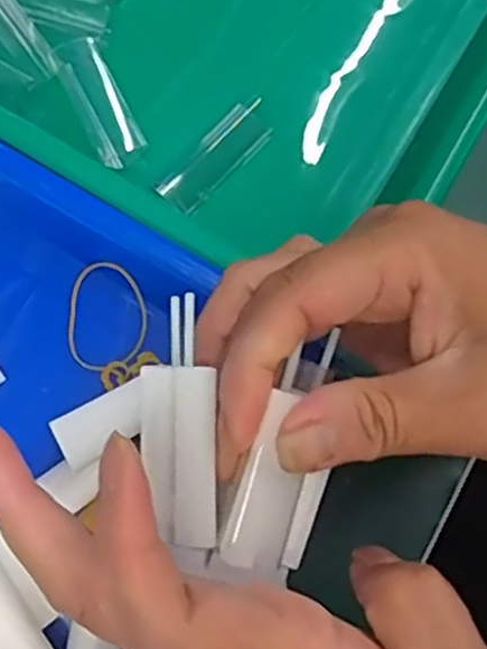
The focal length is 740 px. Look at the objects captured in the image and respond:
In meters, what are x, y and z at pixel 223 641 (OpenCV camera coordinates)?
(-0.005, 0.064, 0.153)

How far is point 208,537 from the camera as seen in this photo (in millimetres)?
191

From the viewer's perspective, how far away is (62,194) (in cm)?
27.2

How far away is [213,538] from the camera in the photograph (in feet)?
0.627

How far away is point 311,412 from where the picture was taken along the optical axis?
18.7 cm

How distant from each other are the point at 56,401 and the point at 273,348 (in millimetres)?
120

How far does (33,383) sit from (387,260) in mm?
152

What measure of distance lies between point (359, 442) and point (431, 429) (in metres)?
0.017

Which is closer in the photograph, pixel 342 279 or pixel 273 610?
pixel 273 610

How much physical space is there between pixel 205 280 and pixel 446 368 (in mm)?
104

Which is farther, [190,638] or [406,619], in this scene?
[406,619]

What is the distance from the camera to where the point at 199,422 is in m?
0.193

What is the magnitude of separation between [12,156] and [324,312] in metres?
0.151

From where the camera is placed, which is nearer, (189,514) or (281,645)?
(281,645)

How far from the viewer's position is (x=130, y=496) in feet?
0.498

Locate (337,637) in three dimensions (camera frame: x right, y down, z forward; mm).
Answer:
(19, 67, 169)

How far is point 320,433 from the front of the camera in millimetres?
187

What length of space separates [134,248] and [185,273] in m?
0.021

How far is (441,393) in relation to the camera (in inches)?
7.52

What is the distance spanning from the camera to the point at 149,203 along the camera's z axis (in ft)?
0.921

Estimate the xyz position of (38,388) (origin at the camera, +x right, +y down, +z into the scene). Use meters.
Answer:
(-0.079, 0.025, 0.278)
